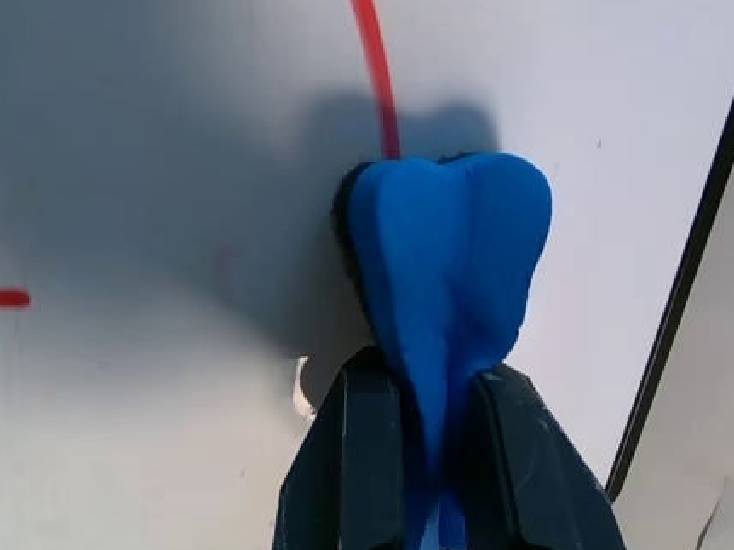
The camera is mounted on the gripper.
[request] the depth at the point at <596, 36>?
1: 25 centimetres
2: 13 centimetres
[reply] 2: 13 centimetres
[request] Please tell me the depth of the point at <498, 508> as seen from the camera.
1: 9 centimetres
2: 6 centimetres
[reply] 1: 9 centimetres
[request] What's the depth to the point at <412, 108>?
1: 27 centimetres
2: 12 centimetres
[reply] 2: 12 centimetres
